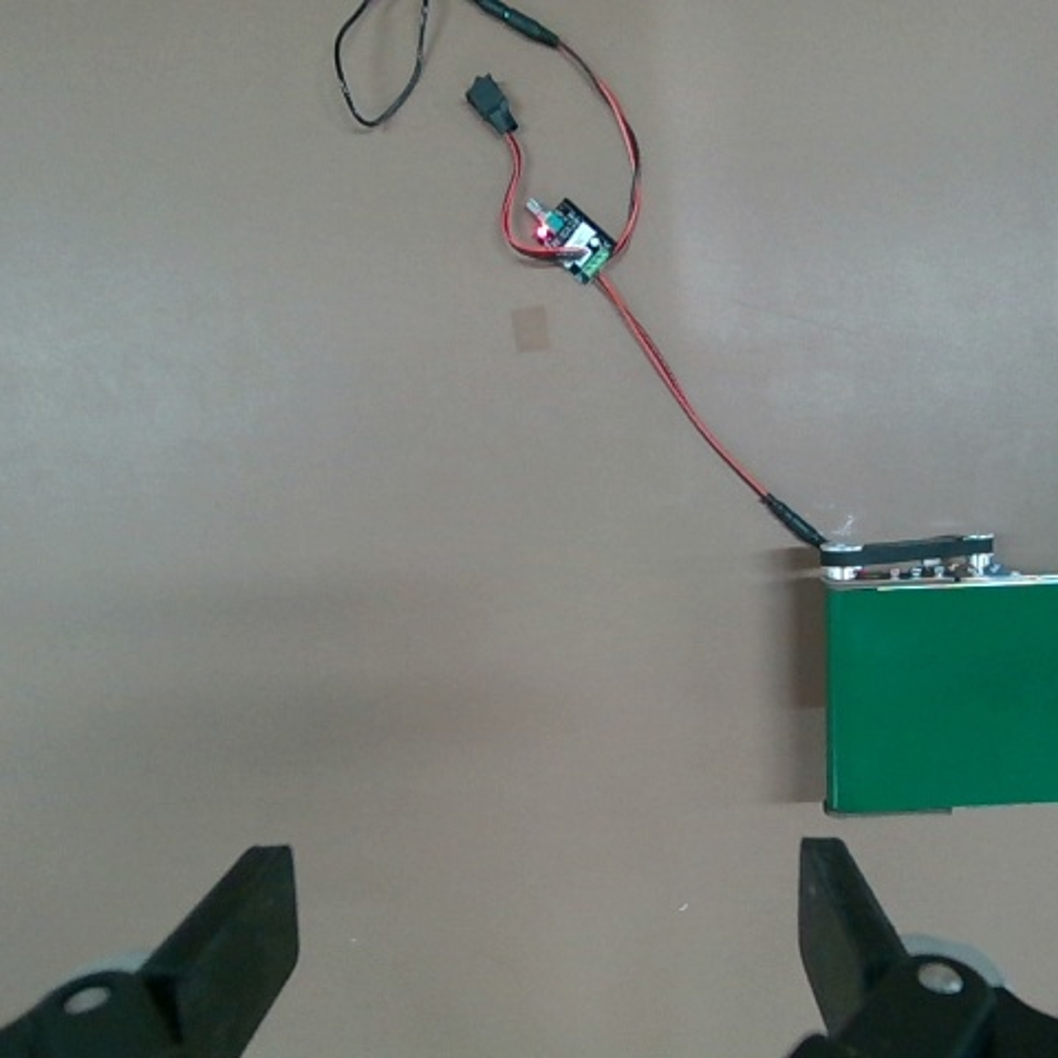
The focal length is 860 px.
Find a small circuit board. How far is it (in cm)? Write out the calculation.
Position in the image: (563, 230)
Endpoints: (535, 202), (601, 267)
Apparent size = sqrt((601 - 535)^2 + (267 - 202)^2) = 93 px
Actual size: about 6.2 cm
Distance = focal length * actual size / apparent size = 860 * 6.2 / 93 = 57.3 cm
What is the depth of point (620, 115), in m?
0.567
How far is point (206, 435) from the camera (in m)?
0.596
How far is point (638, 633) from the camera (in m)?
0.614
